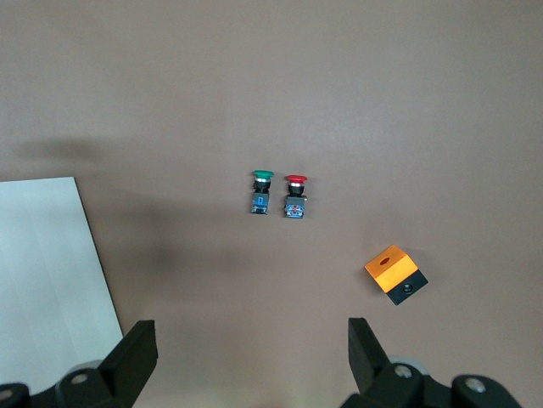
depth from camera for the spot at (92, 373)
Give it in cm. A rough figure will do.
10 cm
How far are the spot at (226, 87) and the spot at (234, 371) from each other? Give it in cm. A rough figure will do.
58 cm
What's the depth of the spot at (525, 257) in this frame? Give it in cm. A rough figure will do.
64 cm
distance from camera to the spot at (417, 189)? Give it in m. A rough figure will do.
0.63 m
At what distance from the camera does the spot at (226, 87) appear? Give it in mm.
608 mm
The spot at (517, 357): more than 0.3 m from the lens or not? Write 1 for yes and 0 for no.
1
